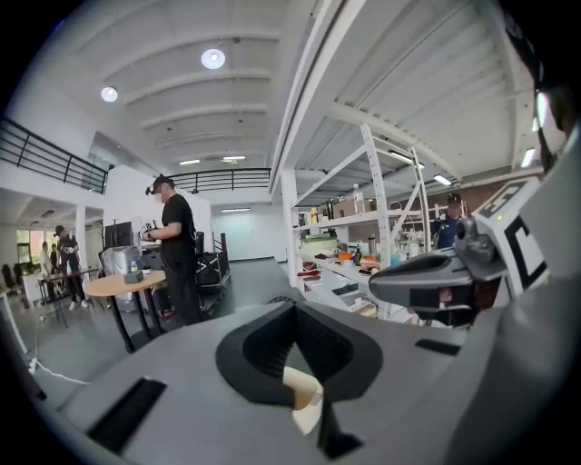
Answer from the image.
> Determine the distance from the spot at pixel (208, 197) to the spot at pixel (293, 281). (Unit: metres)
4.64
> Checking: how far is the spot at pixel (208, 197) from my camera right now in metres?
4.84
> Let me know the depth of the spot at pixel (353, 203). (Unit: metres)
1.03
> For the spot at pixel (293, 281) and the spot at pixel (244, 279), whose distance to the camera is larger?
spot at pixel (244, 279)
